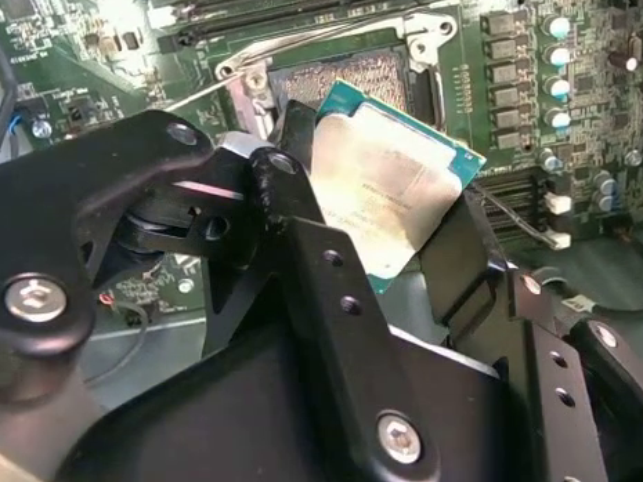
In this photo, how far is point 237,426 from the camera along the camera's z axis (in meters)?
0.07

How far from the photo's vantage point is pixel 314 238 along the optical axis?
3.55 inches

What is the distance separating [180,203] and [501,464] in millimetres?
69

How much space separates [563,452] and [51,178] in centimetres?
8.1

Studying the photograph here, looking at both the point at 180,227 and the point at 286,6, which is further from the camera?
the point at 286,6

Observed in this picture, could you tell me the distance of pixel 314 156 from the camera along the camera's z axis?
13.7 cm

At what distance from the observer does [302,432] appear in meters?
0.07

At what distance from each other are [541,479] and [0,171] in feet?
0.27

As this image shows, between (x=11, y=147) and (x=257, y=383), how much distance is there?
0.25 metres

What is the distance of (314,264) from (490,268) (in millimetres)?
57

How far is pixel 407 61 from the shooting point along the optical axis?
8.91 inches

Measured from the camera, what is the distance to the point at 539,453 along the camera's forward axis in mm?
73

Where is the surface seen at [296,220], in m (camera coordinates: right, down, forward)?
(-0.004, -0.004, 0.092)

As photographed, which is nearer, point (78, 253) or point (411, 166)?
point (78, 253)

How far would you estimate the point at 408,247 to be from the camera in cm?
15.2

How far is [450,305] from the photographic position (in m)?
0.13

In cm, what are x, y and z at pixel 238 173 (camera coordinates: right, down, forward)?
(-1.7, -1.4, 11.4)

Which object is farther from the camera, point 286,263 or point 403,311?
point 403,311

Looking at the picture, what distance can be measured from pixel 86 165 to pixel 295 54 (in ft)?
0.52

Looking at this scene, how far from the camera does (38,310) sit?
0.204 ft

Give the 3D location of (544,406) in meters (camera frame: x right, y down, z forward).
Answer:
(0.033, 0.024, 0.081)

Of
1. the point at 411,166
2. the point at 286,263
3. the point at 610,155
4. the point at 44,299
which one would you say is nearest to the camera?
the point at 44,299

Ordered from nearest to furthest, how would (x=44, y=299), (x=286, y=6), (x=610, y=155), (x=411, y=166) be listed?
(x=44, y=299) < (x=411, y=166) < (x=286, y=6) < (x=610, y=155)
